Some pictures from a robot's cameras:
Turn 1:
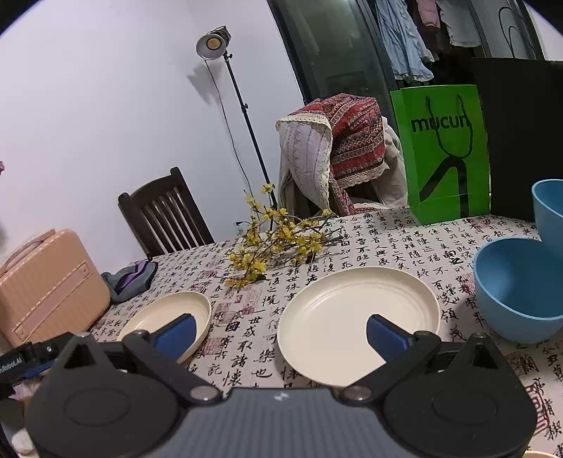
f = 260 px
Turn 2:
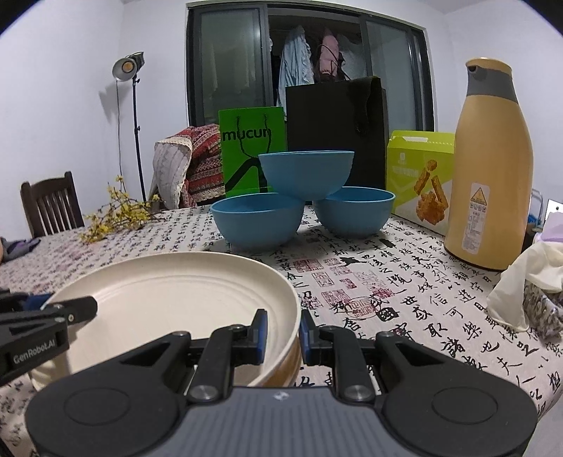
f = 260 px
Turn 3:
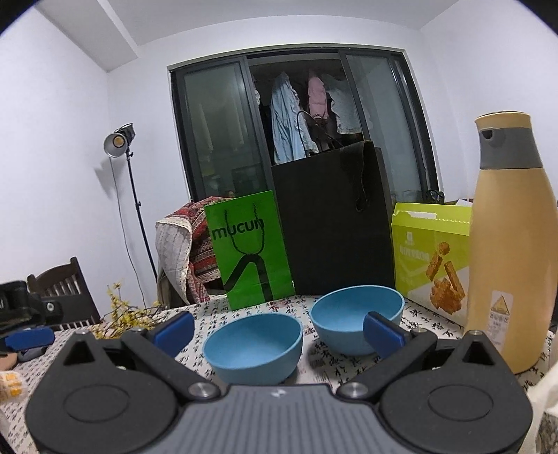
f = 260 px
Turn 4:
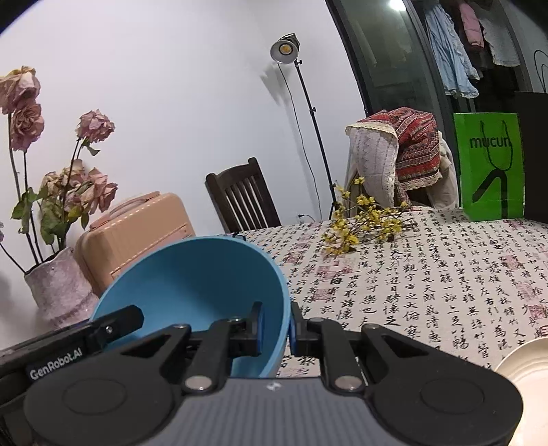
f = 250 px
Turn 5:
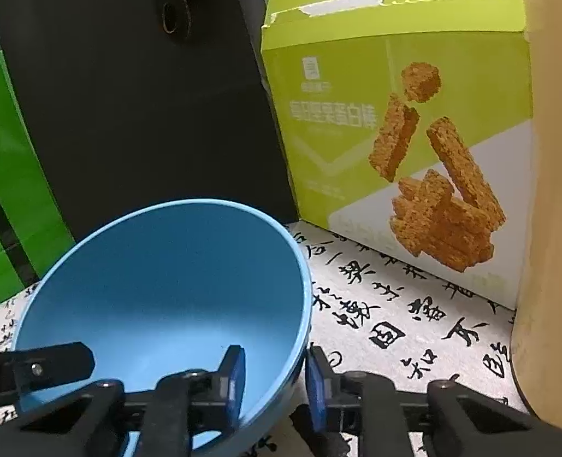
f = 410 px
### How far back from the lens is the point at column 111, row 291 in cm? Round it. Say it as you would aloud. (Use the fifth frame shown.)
twenty centimetres

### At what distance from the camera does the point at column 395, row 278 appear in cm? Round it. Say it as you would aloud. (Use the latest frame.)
twenty-seven centimetres

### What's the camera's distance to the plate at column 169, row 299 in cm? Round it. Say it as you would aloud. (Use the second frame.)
twenty centimetres

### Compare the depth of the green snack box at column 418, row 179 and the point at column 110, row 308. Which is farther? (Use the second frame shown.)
the green snack box at column 418, row 179

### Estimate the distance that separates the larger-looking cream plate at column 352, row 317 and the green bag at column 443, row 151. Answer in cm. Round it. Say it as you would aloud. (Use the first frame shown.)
thirty-six centimetres

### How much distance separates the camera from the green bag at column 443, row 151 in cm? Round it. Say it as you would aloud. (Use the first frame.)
forty centimetres

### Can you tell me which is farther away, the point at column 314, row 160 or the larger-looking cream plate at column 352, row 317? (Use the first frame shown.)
the point at column 314, row 160

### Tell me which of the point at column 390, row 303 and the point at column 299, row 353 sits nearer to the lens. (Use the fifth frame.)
the point at column 299, row 353

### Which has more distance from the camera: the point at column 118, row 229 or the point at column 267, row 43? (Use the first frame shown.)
the point at column 267, row 43

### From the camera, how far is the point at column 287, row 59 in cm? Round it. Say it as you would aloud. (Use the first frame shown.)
one hundred fifty centimetres

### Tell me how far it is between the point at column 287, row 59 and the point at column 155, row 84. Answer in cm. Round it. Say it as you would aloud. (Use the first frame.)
ninety-eight centimetres

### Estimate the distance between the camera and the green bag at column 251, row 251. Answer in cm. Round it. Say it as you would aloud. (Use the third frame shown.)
sixty-four centimetres

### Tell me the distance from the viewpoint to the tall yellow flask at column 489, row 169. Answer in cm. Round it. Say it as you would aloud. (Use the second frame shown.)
twenty-six centimetres

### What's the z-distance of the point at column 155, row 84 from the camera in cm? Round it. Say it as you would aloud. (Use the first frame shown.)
one hundred five centimetres

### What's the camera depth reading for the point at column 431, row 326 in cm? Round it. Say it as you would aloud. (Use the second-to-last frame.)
thirty centimetres

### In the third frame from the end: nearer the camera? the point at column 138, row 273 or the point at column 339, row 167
the point at column 339, row 167

